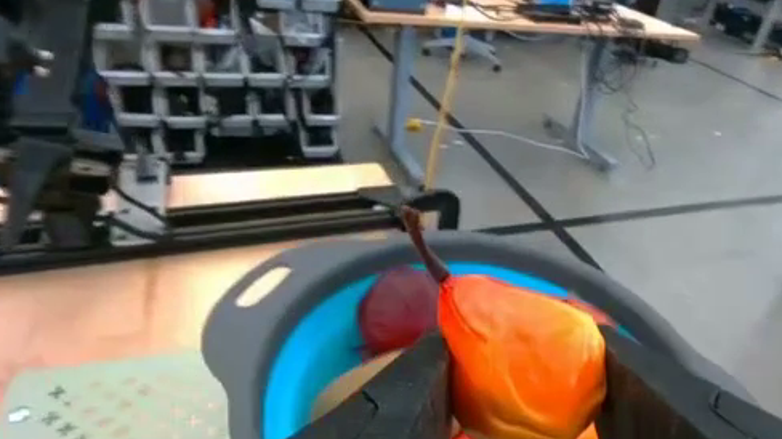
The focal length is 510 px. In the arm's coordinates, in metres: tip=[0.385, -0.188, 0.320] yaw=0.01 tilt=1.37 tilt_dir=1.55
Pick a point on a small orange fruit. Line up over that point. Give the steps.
Small orange fruit: at (519, 367)
Going straight down, the gripper lands at: (515, 341)
Error right in the picture ≈ -0.002 m
Error up in the picture ≈ -0.018 m
Picture right, in the arm's axes = (cos(yaw), sin(yaw)) = (cos(0.01), sin(0.01)) = (1.000, 0.010)
Picture up, in the arm's axes = (-sin(yaw), cos(yaw)) = (-0.010, 1.000)
Move = error right × picture right + error up × picture up = -0.002 × (1.000, 0.010) + (-0.018) × (-0.010, 1.000) = (-0.002, -0.018) m
Target = tip + move = (0.385, -0.188) + (-0.002, -0.018) = (0.383, -0.206) m
Distance to move = √((-0.002)² + (-0.018)²) = 0.018 m
Lined up to begin with (within 0.02 m)? 0.018 < 0.02, so yes
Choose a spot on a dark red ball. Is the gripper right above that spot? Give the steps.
Dark red ball: at (396, 308)
Going straight down, the gripper lands at: (515, 341)
Error right in the picture ≈ -0.032 m
Error up in the picture ≈ 0.106 m
Picture right, in the arm's axes = (cos(yaw), sin(yaw)) = (cos(0.01), sin(0.01)) = (1.000, 0.010)
Picture up, in the arm's axes = (-sin(yaw), cos(yaw)) = (-0.010, 1.000)
Move = error right × picture right + error up × picture up = -0.032 × (1.000, 0.010) + 0.106 × (-0.010, 1.000) = (-0.033, 0.106) m
Target = tip + move = (0.385, -0.188) + (-0.033, 0.106) = (0.352, -0.082) m
Distance to move = √((-0.033)² + 0.106²) = 0.111 m
Lined up (within 0.02 m)? 0.111 ≥ 0.02, so no
